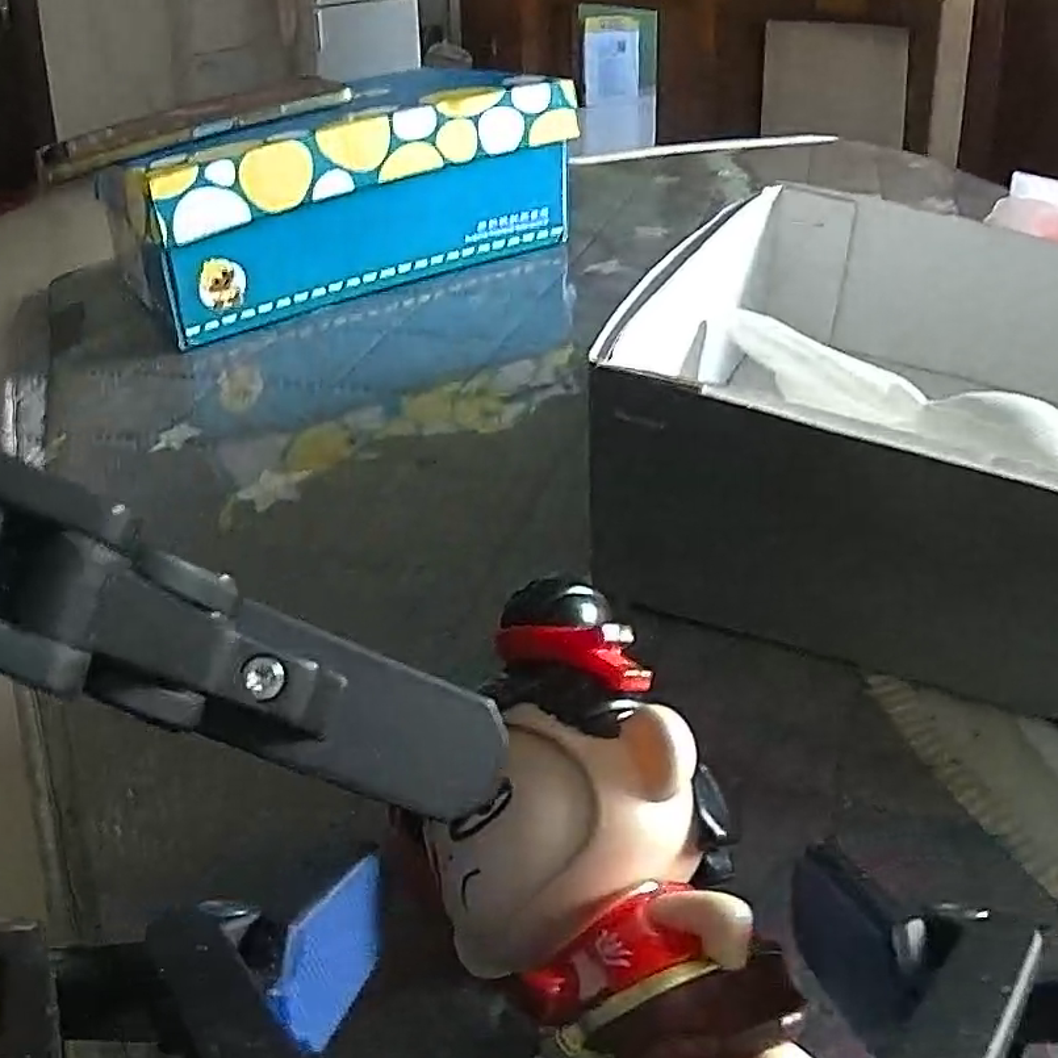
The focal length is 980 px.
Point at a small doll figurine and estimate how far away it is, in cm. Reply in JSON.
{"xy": [661, 1006], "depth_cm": 11.7}
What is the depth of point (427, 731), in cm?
12.9
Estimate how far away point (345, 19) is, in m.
3.493
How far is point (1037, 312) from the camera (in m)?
0.340
